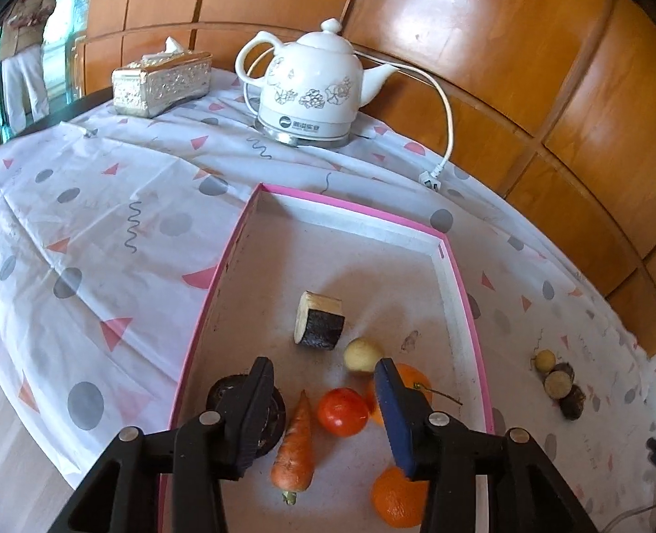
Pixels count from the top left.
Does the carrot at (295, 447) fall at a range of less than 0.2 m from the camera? Yes
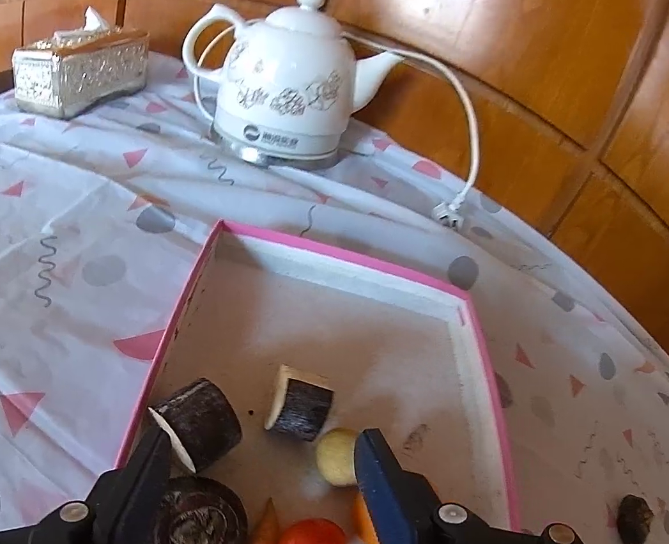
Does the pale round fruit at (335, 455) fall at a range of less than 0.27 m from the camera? Yes
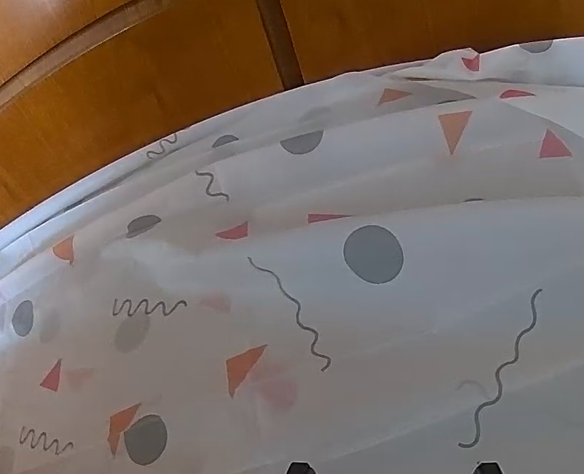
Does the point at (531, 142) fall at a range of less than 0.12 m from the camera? No
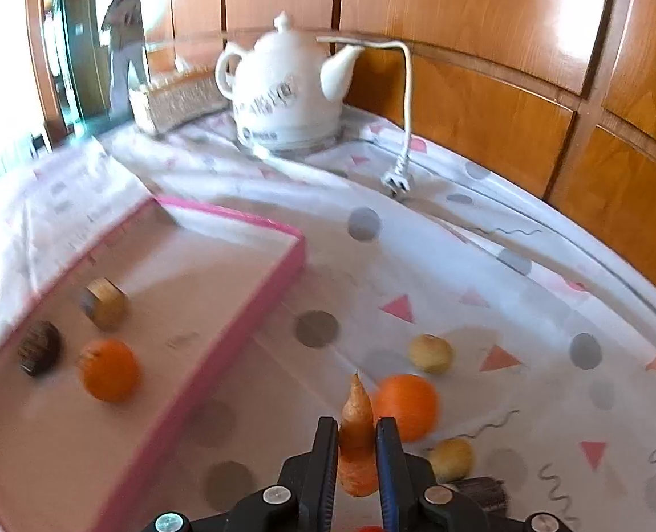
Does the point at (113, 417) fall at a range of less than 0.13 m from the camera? No
